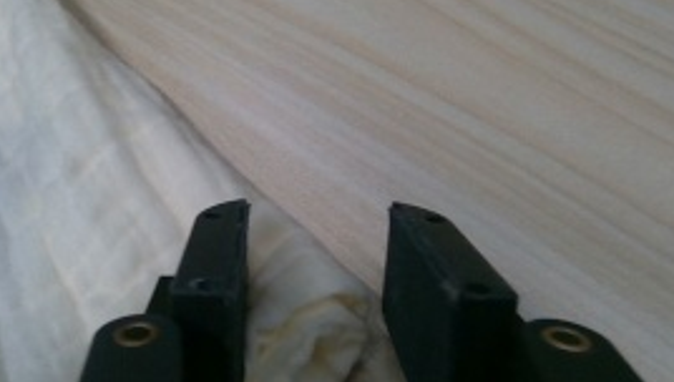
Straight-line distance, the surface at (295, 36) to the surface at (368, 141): 3.9 cm.
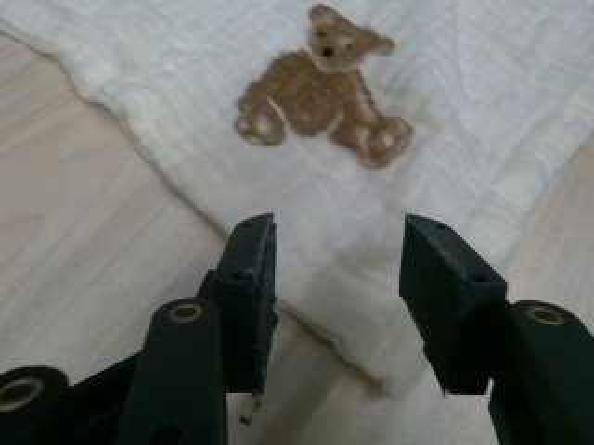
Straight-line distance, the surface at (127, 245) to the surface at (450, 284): 9.8 cm.
